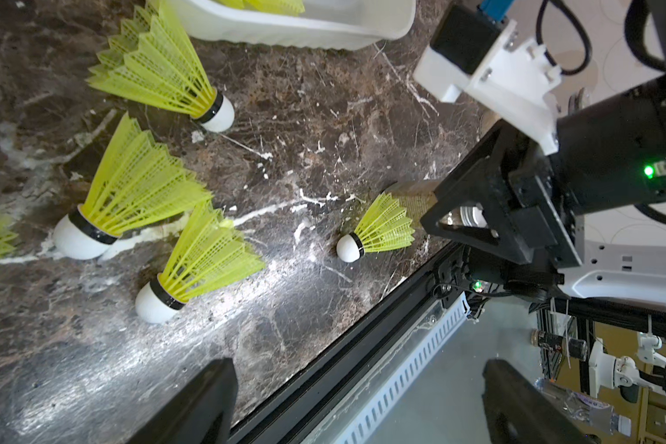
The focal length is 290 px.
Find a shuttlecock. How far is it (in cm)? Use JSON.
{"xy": [144, 187], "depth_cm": 16.3}
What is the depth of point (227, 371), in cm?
9.0
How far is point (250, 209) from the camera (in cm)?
25.2
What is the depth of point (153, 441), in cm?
6.2
